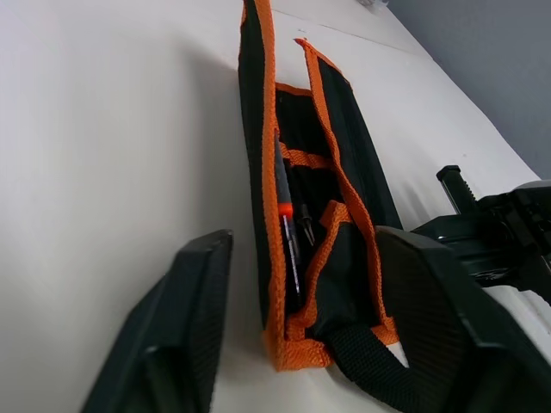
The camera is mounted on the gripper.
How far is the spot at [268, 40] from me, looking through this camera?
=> 14.8 cm.
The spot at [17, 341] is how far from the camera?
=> 9.0 cm.
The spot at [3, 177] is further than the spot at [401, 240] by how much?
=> 2.9 cm.
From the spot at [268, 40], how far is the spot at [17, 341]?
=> 14.0 cm.
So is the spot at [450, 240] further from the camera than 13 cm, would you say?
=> Yes.
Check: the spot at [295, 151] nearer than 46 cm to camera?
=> Yes.
